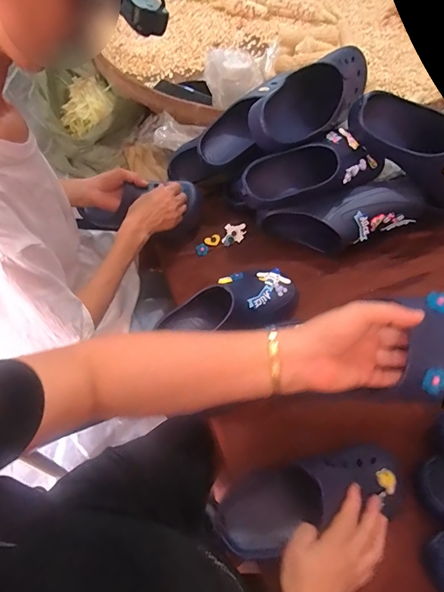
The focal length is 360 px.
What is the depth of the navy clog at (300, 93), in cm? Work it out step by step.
Edges: (251, 133), (366, 73)
Physical size ≈ 22.4 cm
Apparent size = √((366 − 251)² + (133 − 73)²) = 130 px
Depth = focal length × physical size ÷ apparent size = 360 × 22.4 ÷ 130 = 62.0 cm
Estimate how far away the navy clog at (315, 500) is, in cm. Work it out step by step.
Edges: (213, 531), (398, 467)
Physical size ≈ 25.4 cm
Apparent size = √((398 − 213)² + (531 − 467)²) = 196 px
Depth = focal length × physical size ÷ apparent size = 360 × 25.4 ÷ 196 = 46.7 cm
